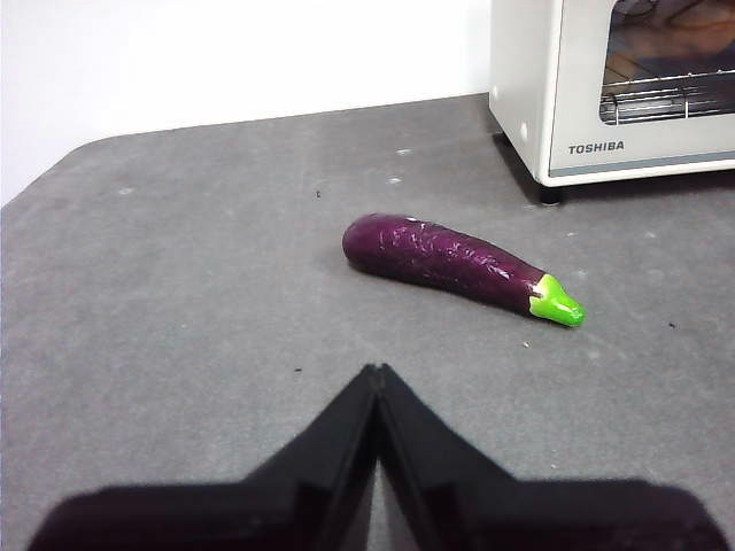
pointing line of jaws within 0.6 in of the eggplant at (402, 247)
no
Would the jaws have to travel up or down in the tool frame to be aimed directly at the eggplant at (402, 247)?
down
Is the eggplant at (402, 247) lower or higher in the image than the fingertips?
higher
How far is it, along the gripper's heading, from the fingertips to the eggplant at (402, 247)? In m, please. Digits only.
0.228
